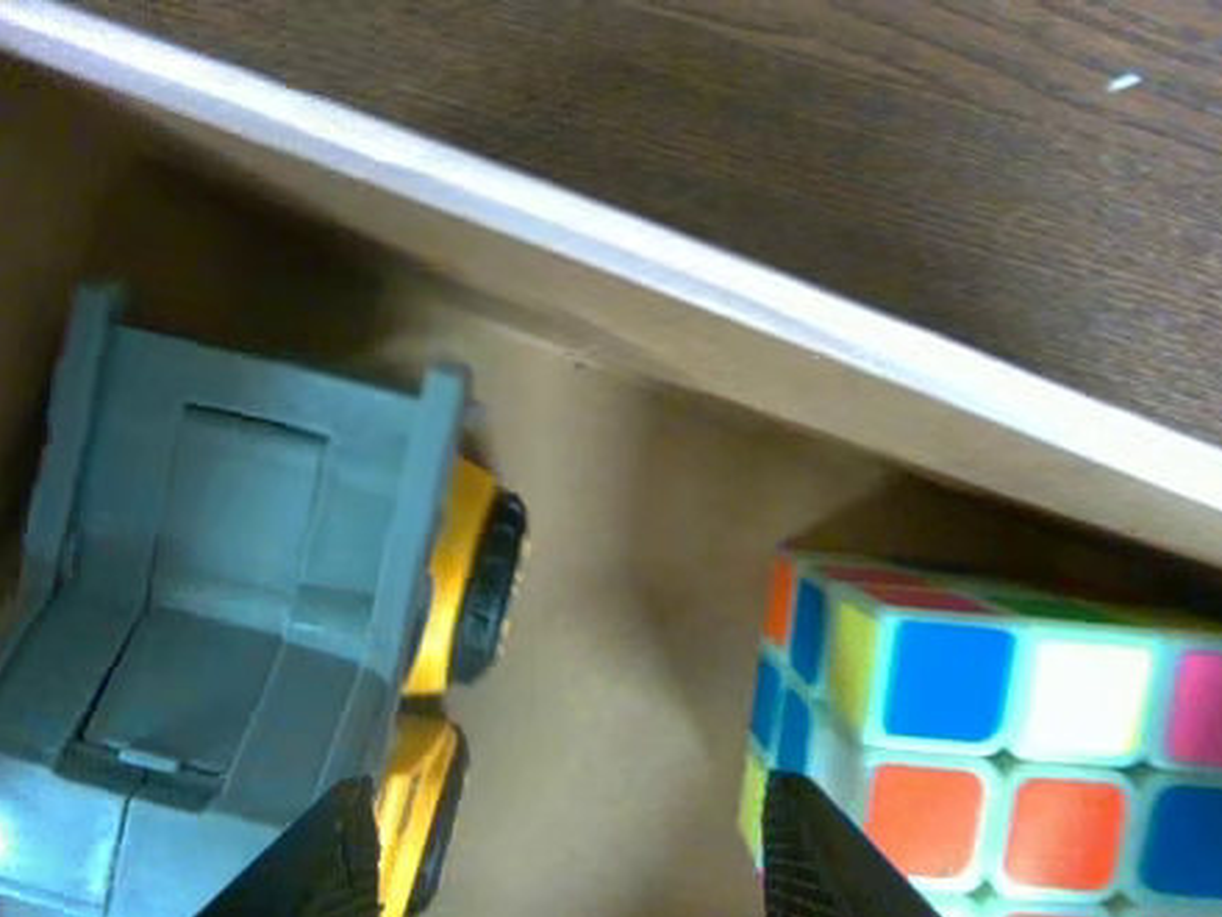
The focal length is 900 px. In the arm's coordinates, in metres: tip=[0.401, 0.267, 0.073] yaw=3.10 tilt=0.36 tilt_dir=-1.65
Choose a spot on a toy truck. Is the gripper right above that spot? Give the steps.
Toy truck: pixel (193, 668)
Spot straight below the gripper: (539, 648)
Error right in the image ~ -0.046 m
Error up in the image ~ 0.009 m, after correcting for the viewing angle (in raw pixels, the point is below the landing spot)
Image right, in the arm's axes = (cos(yaw), sin(yaw)) = (cos(3.10), sin(3.10)) = (-0.999, 0.042)
Image up, in the arm's axes = (-sin(yaw), cos(yaw)) = (-0.042, -0.999)
Move = error right * image right + error up * image up = -0.046 * (-0.999, 0.042) + 0.009 * (-0.042, -0.999) = (0.046, -0.011) m
New position = tip + move = (0.401, 0.267) + (0.046, -0.011) = (0.447, 0.256) m
Length of the move = sqrt(0.046**2 + (-0.011)**2) = 0.047 m
Lined up (within 0.02 m)? 0.047 >= 0.02, so no
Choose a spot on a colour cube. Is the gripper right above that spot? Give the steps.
Colour cube: pixel (1026, 751)
Spot straight below the gripper: (539, 648)
Error right in the image ~ 0.066 m
Error up in the image ~ -0.001 m
Image right, in the arm's axes = (cos(yaw), sin(yaw)) = (cos(3.10), sin(3.10)) = (-0.999, 0.042)
Image up, in the arm's axes = (-sin(yaw), cos(yaw)) = (-0.042, -0.999)
Move = error right * image right + error up * image up = 0.066 * (-0.999, 0.042) + (-0.001) * (-0.042, -0.999) = (-0.066, 0.004) m
New position = tip + move = (0.401, 0.267) + (-0.066, 0.004) = (0.335, 0.271) m
Length of the move = sqrt((-0.066)**2 + 0.004**2) = 0.066 m
Lined up (within 0.02 m)? 0.066 >= 0.02, so no
